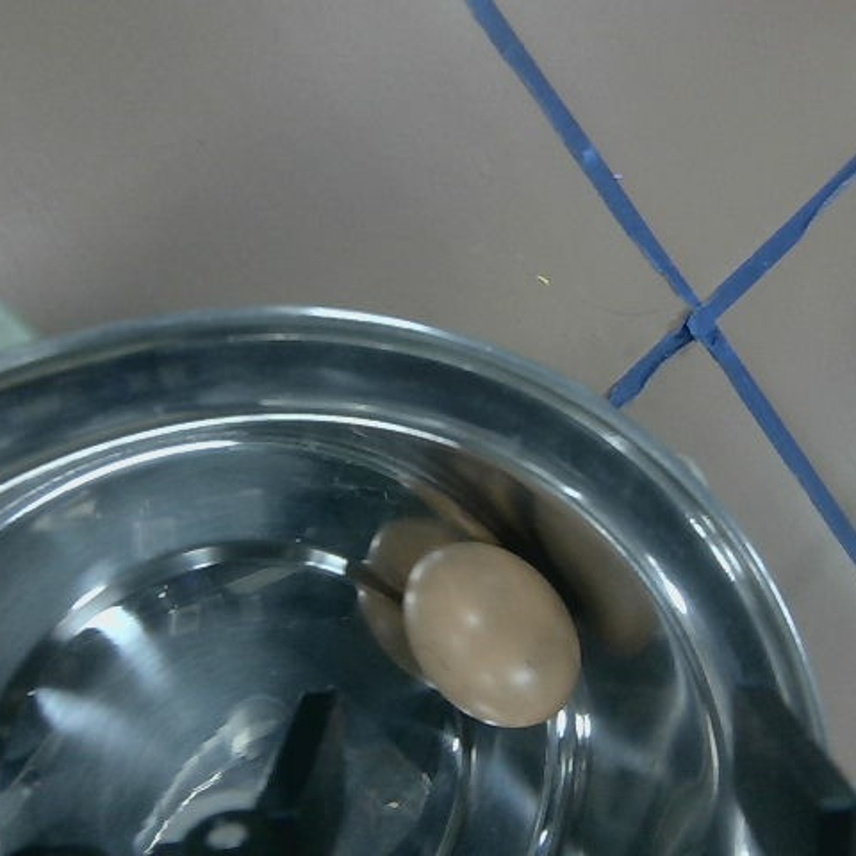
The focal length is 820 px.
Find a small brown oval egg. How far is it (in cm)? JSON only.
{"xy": [493, 637], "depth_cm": 21.9}
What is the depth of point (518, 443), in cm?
17.7
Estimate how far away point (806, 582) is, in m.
0.352
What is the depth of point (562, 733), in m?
0.245
